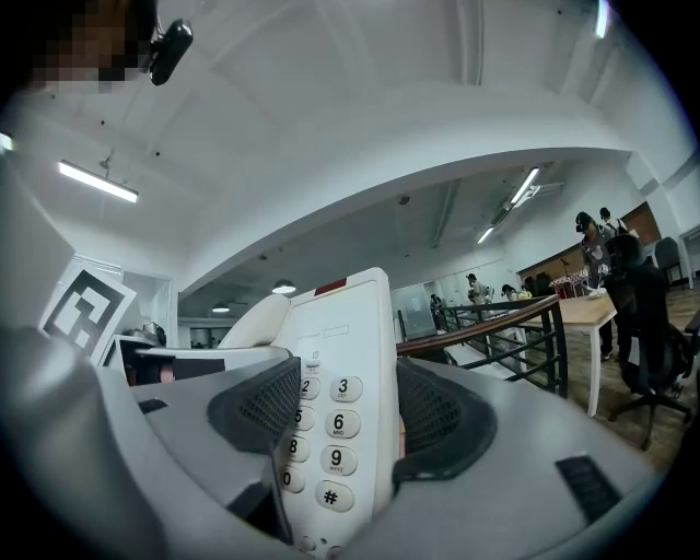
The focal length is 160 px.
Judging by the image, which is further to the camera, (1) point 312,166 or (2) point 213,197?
(2) point 213,197

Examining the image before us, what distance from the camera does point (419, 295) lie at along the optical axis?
6161 millimetres

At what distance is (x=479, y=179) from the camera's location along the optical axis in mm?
2681

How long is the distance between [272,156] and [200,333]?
6805mm

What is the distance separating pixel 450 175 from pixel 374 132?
0.857 meters

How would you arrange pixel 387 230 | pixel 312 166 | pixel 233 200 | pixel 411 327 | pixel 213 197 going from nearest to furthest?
1. pixel 312 166
2. pixel 233 200
3. pixel 213 197
4. pixel 387 230
5. pixel 411 327

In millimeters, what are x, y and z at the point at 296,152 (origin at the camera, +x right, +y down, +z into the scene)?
(-631, -1504, 1678)

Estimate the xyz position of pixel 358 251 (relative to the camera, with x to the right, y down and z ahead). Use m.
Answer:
(0.274, -0.791, 5.002)

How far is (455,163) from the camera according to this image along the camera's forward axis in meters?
0.994

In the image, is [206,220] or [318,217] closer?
[318,217]

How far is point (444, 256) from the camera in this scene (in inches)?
220.67

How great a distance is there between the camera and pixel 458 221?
166.59 inches

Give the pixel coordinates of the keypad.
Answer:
(330,427)

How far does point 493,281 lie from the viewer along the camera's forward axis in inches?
186.95

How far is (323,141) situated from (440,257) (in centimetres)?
555.6

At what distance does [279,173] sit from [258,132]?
803mm

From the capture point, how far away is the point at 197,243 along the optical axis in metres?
2.318

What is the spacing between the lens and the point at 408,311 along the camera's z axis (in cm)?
624.9
